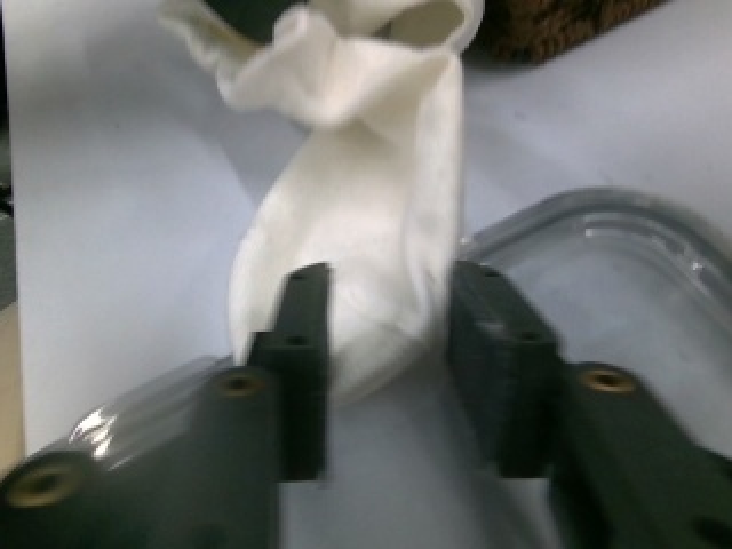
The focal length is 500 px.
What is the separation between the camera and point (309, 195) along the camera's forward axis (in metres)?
0.12

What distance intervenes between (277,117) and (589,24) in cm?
10.9

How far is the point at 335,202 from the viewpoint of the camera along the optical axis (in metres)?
0.12

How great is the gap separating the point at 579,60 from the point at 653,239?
74 millimetres

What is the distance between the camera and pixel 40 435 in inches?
5.23

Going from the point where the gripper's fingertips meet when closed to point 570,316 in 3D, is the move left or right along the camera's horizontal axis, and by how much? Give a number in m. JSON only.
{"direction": "right", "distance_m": 0.045}

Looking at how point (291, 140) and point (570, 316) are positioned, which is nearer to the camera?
point (570, 316)

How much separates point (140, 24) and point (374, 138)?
184 millimetres

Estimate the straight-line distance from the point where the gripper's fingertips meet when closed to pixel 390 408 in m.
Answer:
0.02

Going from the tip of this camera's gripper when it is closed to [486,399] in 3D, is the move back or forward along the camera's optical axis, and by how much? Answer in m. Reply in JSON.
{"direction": "back", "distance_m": 0.033}

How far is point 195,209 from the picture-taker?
166 mm

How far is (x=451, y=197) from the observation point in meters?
0.10

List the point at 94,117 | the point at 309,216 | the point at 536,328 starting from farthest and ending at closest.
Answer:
the point at 94,117 → the point at 309,216 → the point at 536,328

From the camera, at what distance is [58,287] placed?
160 mm

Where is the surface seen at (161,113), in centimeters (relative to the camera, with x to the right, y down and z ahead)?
(-8.3, -6.5, 19.7)

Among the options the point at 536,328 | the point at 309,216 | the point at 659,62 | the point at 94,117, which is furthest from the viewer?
the point at 94,117

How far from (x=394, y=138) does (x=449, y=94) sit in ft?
0.06

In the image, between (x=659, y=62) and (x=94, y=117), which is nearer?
(x=659, y=62)

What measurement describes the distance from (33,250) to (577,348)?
17.8 centimetres

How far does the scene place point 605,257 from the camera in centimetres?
12.9

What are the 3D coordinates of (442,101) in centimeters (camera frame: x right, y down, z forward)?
(1.6, -3.7, 10.6)

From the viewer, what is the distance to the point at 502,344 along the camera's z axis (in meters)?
0.07

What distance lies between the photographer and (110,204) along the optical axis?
0.574 feet

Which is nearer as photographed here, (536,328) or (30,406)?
(536,328)

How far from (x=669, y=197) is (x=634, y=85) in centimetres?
4.5

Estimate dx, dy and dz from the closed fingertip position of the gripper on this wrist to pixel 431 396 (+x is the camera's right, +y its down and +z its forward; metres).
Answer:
(0.011, 0.020, 0.005)

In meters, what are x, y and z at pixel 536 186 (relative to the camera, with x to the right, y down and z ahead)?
(0.049, -0.026, 0.146)
